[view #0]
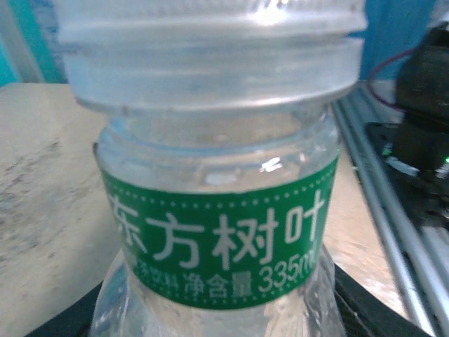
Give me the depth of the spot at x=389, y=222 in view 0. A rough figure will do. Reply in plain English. That's 11 inches.
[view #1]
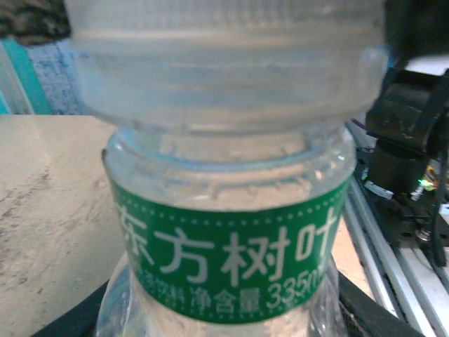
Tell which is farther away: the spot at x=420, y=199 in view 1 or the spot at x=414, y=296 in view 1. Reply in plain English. The spot at x=420, y=199 in view 1 is the more distant one.
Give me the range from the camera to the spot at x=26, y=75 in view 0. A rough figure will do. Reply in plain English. 26 inches.
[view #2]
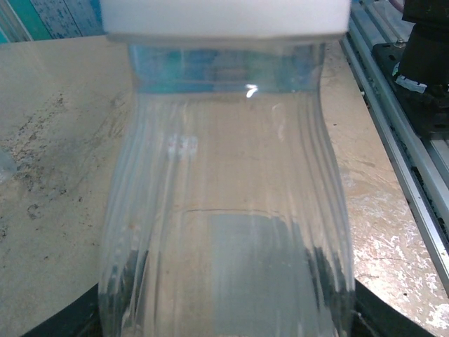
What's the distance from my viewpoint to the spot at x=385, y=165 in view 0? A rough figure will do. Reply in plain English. Close to 13 inches.
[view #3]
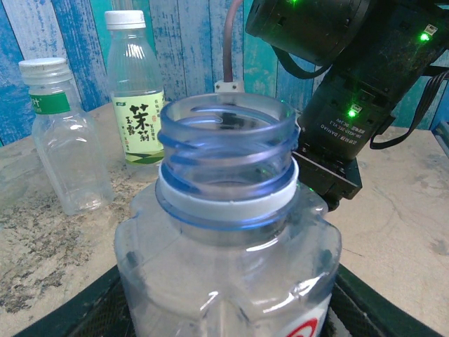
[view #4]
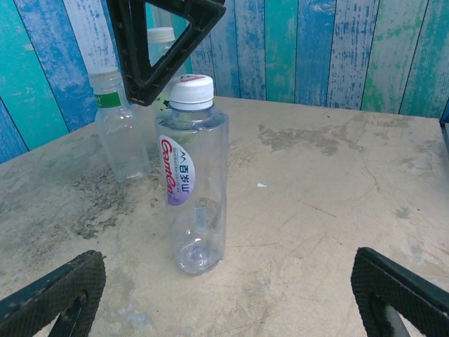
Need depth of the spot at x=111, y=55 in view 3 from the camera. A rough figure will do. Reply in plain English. Its depth is about 12 inches.
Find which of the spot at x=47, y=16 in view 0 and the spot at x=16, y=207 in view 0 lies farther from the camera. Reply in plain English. That would be the spot at x=47, y=16 in view 0.
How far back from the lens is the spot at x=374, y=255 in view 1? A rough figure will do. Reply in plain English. Around 11 inches.
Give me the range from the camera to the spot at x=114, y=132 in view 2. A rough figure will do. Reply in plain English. About 14 inches.
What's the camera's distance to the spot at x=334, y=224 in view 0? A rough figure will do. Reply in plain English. The camera is 11 inches from the spot at x=334, y=224 in view 0.
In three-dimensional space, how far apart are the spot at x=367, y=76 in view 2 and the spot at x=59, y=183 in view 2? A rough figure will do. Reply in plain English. I get 16 inches.
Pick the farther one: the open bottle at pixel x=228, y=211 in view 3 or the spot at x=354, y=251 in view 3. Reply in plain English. The spot at x=354, y=251 in view 3 lies farther out.
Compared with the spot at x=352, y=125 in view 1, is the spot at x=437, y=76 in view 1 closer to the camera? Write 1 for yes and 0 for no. 1
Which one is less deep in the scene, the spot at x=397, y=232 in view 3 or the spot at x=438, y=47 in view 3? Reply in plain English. The spot at x=438, y=47 in view 3 is nearer the lens.
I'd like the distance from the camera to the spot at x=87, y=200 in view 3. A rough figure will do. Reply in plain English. Somewhere near 12 inches.
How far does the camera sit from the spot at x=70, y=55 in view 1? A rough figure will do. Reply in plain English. Close to 24 inches.
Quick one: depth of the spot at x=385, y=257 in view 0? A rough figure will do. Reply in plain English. About 10 inches from the camera.
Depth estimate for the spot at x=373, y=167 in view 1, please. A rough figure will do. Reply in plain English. Around 14 inches.
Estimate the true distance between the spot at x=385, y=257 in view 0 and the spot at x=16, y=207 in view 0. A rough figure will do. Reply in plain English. roughly 15 inches
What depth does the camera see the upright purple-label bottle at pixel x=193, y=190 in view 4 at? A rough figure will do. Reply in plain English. Close to 8 inches.
